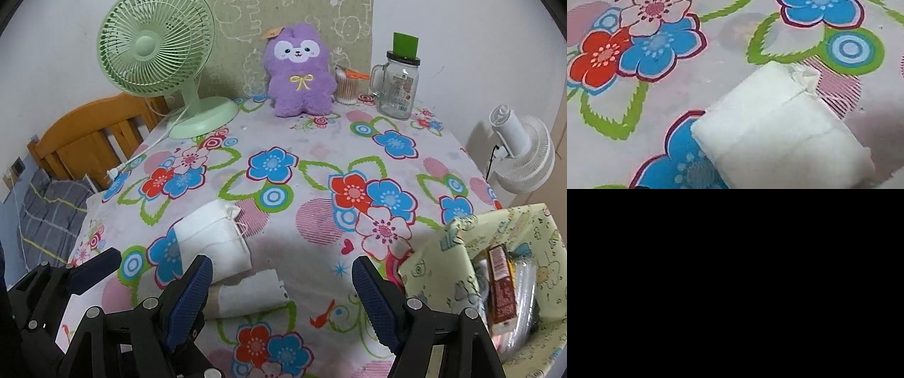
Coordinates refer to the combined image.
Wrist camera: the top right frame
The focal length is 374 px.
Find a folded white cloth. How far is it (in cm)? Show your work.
Pixel: (780, 150)
Endpoints: (728, 185), (832, 111)
Apparent span = √((832 - 728)² + (185 - 111)²) = 128 px
Physical span ≈ 6.8 cm
Depth = focal length · physical span / apparent span = 374 · 6.8 / 128 = 19.9 cm
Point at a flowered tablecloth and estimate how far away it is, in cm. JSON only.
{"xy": [829, 10], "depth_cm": 29.6}
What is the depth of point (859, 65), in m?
0.255
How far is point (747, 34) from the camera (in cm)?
28.5
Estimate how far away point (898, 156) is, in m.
0.208
